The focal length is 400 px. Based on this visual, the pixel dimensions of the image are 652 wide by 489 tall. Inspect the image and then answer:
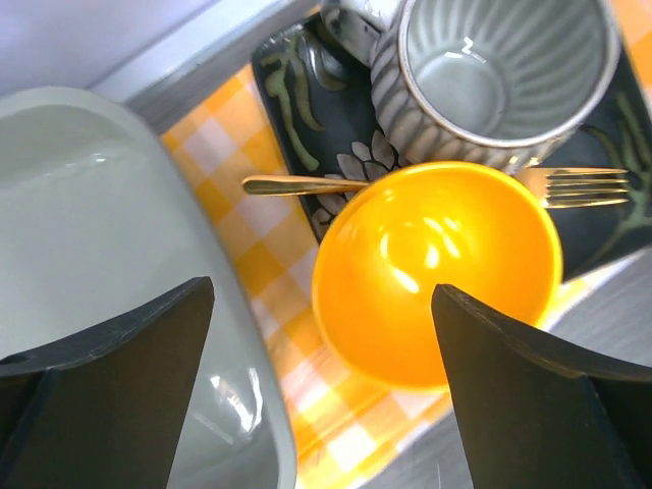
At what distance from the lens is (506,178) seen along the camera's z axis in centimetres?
16.4

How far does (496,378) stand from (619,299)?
0.215 m

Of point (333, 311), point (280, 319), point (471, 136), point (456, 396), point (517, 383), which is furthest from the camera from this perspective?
point (280, 319)

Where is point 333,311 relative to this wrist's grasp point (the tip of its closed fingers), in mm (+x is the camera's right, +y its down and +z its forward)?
(6, 14, 39)

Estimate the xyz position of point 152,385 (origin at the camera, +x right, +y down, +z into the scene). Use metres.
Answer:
(-0.045, 0.036, 0.101)

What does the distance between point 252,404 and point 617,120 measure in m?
0.275

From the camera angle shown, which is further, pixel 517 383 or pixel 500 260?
pixel 500 260

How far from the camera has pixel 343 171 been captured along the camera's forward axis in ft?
0.779

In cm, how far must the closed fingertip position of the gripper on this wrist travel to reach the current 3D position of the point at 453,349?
5.1

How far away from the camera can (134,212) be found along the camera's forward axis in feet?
0.834

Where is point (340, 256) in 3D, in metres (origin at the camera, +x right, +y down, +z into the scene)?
(0.006, 0.006, 0.187)

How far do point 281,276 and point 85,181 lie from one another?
140mm

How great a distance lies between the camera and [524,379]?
8.1cm

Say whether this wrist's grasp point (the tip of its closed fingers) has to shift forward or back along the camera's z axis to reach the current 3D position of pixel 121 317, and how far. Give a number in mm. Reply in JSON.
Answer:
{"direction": "back", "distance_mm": 47}

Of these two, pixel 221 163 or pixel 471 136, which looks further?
pixel 221 163

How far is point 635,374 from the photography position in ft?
0.209

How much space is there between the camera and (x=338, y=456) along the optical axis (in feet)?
0.809

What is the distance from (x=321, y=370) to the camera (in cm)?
24.9

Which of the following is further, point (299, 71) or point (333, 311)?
point (299, 71)

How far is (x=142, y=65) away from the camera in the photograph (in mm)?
262

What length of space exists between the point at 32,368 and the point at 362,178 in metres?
0.196

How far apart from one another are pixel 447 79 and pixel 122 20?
198 mm

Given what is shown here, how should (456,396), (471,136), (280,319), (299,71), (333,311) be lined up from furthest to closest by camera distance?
(280,319), (299,71), (333,311), (471,136), (456,396)

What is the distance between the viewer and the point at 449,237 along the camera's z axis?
199mm

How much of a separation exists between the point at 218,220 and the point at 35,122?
10.7cm

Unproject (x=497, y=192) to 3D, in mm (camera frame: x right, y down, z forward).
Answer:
(73, -22, 170)

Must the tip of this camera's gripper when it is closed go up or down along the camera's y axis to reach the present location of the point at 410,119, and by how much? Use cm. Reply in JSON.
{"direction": "up", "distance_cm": 7.2}
